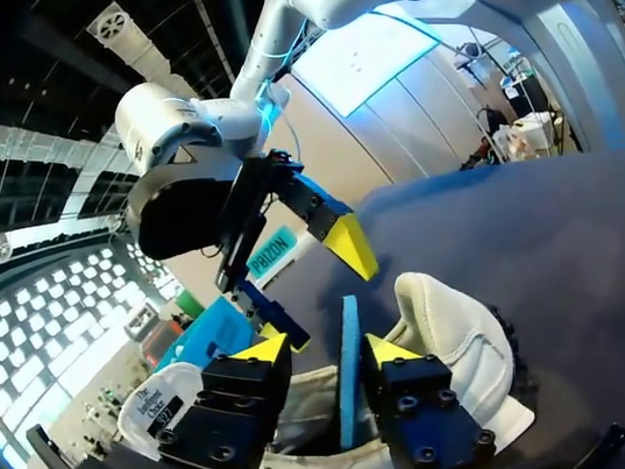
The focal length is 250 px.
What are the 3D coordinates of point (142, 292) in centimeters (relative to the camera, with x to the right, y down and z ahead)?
(-442.6, 145.0, 514.1)

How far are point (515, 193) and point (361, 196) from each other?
1938 millimetres

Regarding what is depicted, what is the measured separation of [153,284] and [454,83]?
715.6 centimetres

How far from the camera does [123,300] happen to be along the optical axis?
482.4 cm

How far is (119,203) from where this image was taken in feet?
17.575

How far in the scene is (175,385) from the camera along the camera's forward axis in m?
0.115

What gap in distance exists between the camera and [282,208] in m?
2.241

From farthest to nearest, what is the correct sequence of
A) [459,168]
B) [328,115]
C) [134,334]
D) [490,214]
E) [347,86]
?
1. [134,334]
2. [459,168]
3. [328,115]
4. [347,86]
5. [490,214]

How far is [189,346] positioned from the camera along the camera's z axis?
0.388m

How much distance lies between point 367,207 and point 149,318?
11.264 ft

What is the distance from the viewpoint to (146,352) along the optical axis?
2556 mm

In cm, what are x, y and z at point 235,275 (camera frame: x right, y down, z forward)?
(-6.9, 3.6, 21.1)

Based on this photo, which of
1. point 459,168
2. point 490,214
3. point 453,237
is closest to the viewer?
point 490,214

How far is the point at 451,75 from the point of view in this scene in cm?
199.4

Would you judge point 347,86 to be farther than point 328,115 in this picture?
No

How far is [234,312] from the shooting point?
66.6cm

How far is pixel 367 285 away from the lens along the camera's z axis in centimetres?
40.0

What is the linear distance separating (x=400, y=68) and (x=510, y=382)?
1.948m

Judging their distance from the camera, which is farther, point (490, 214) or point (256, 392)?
point (490, 214)

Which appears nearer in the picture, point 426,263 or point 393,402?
point 393,402

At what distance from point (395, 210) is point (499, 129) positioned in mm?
2018

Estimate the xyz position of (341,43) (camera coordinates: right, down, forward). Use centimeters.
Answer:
(19.3, -145.5, 144.9)

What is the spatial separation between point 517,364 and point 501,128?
2377 millimetres
